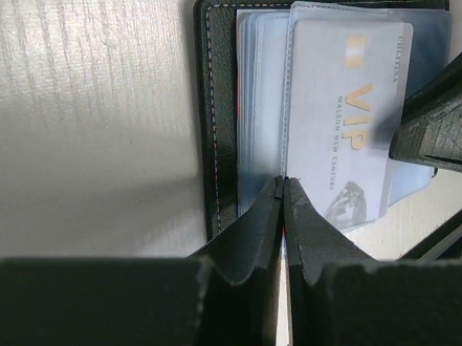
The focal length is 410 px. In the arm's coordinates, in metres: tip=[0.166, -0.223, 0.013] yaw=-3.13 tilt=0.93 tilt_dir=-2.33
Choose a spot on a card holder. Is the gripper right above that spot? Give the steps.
Card holder: pixel (214, 11)
Going straight down, the gripper lands at: (261, 178)
Offset right in the image ≈ -0.020 m
Offset up in the image ≈ 0.060 m
Image right, in the arm's axes = (cos(yaw), sin(yaw)) = (cos(-3.13), sin(-3.13)) = (-1.000, -0.012)
Image up, in the arm's axes = (-sin(yaw), cos(yaw)) = (0.012, -1.000)
Move = offset right × image right + offset up × image up = -0.020 × (-1.000, -0.012) + 0.060 × (0.012, -1.000) = (0.021, -0.060) m
New position = tip + move = (0.166, -0.223) + (0.021, -0.060) = (0.187, -0.283) m
Length of the move = √(0.021² + (-0.060)²) = 0.064 m
Lined up (within 0.02 m)? 0.064 ≥ 0.02, so no
